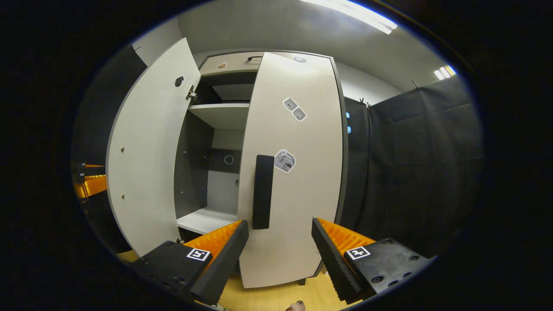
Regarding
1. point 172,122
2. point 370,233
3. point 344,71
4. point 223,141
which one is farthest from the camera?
point 344,71

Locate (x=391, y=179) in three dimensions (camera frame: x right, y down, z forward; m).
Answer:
(0.787, 0.158, 0.710)

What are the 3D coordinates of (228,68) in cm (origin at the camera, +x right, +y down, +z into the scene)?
(-17.4, -36.7, 36.7)

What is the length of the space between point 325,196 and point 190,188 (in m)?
0.46

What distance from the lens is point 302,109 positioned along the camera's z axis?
1.070ft

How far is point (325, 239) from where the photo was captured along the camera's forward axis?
3.65 inches

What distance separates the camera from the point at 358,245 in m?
0.07

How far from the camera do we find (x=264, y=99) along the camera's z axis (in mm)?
305

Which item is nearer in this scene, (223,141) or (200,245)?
(200,245)

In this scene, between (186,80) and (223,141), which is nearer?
(186,80)

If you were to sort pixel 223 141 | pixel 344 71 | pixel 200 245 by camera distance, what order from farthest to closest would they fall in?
pixel 344 71 > pixel 223 141 > pixel 200 245

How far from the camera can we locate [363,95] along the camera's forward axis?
1094 millimetres

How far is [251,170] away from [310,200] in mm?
160

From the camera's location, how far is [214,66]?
366mm

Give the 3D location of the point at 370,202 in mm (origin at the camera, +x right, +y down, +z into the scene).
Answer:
(708, 381, 838)

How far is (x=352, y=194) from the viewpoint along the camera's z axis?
2.964 feet

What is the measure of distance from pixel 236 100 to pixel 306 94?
433 mm

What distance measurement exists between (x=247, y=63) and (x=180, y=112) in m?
0.30

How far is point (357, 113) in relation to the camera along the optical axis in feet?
3.14

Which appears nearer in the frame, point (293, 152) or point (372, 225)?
point (293, 152)

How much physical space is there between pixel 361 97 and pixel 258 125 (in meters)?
1.34

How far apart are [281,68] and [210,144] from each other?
0.46 meters

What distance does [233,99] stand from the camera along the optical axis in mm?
615
